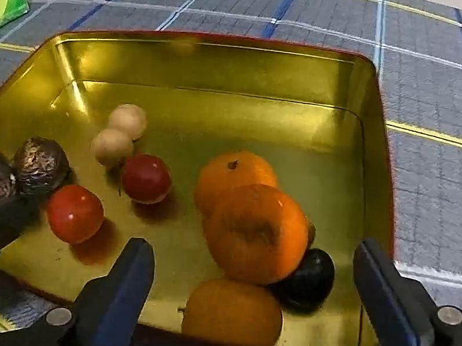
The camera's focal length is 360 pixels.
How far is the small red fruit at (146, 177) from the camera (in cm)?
18.7
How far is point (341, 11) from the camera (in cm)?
35.9
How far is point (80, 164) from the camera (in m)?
0.214
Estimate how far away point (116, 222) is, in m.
0.187
